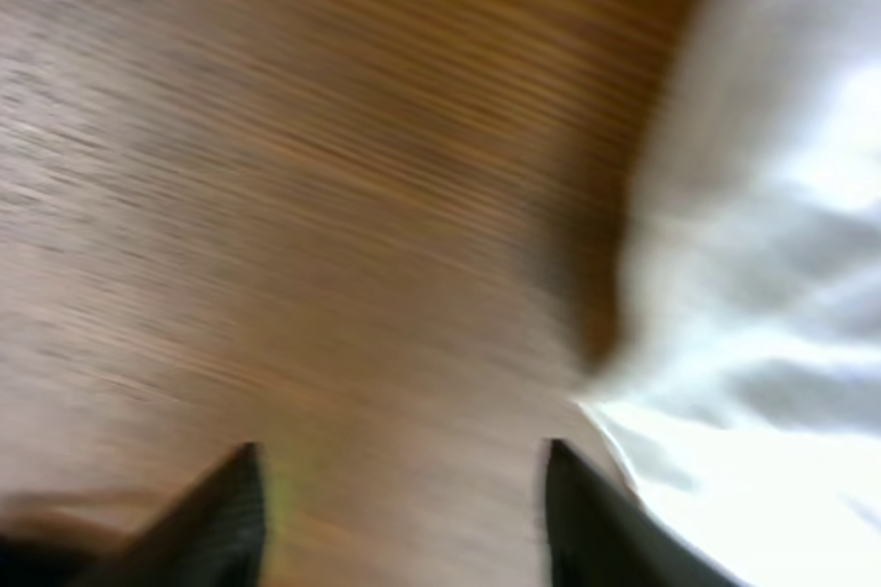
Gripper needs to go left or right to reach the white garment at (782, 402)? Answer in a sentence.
It's right for the white garment.
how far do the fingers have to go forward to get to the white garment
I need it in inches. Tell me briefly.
Still 1.2 inches.
